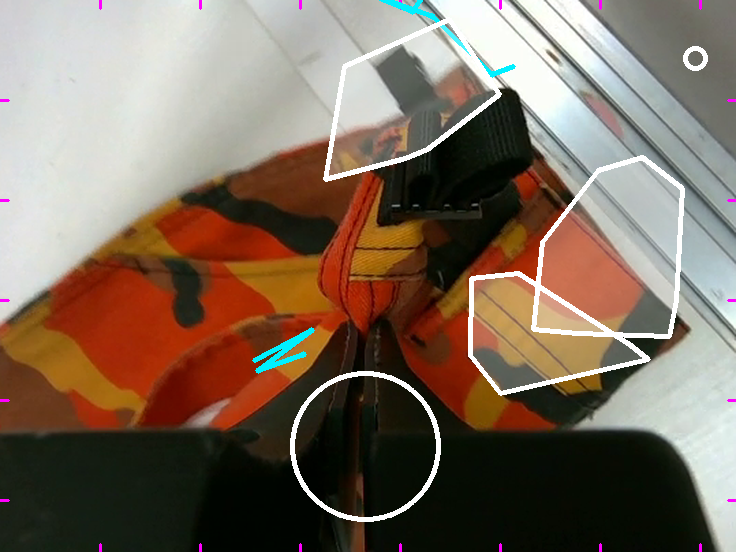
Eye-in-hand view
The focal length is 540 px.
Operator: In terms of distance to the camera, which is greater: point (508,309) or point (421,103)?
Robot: Point (421,103)
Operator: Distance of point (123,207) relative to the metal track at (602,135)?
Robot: 254 millimeters
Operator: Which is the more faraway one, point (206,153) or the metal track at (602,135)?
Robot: Point (206,153)
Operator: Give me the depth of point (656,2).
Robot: 225 millimeters
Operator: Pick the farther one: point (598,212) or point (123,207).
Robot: Point (123,207)
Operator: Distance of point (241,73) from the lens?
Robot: 279 millimeters
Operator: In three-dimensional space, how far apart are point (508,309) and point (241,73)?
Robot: 186 millimeters
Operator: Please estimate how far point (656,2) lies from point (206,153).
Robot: 226 millimeters
